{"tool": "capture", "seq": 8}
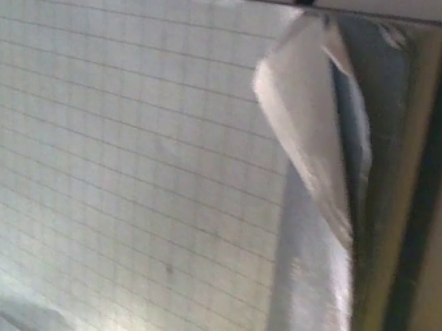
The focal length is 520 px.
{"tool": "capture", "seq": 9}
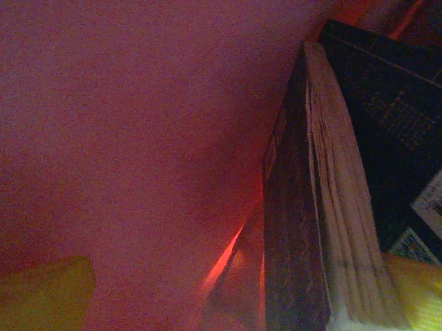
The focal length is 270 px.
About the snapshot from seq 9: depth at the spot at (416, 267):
3 inches.
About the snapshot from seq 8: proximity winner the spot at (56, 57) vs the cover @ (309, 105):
The cover @ (309, 105).
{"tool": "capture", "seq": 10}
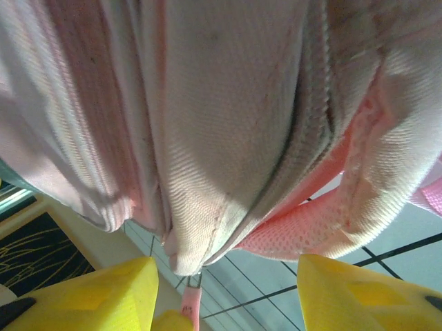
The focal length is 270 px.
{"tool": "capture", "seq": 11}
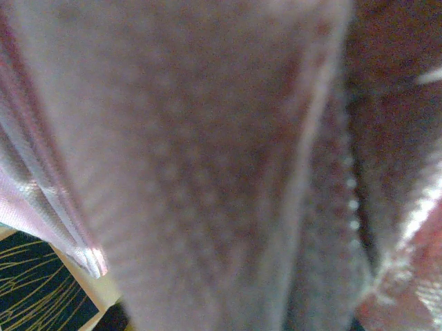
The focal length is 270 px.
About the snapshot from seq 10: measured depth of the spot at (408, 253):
7 inches.
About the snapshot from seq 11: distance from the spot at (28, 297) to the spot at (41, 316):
2 inches.
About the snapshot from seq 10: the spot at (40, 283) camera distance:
27 inches.
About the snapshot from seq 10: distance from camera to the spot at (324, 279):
3 inches.
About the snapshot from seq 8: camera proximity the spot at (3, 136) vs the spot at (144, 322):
The spot at (144, 322).
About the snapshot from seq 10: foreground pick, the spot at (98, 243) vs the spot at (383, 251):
The spot at (383, 251).
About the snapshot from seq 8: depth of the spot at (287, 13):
3 inches.
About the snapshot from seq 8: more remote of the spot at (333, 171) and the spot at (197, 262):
The spot at (197, 262).
